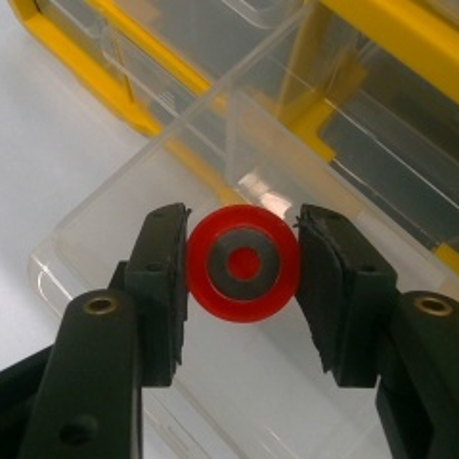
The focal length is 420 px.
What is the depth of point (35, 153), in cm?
32.9
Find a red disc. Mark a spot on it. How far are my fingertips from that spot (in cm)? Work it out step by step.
Where the fingertips would meet: pixel (242, 253), depth ≈ 11.2 cm
Red disc: pixel (236, 217), depth ≈ 10.4 cm
Forward = object depth - fingertip depth = 10.4 - 11.2 = -0.8 cm
Right of the fingertips ≈ -0.2 cm
Down from the fingertips ≈ -1.0 cm
Distance = √(forward² + right² + down²) = √((-0.8)² + (-0.2)² + (-1.0)²) = 1.3 cm
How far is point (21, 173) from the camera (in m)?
0.324
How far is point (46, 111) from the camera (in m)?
0.341
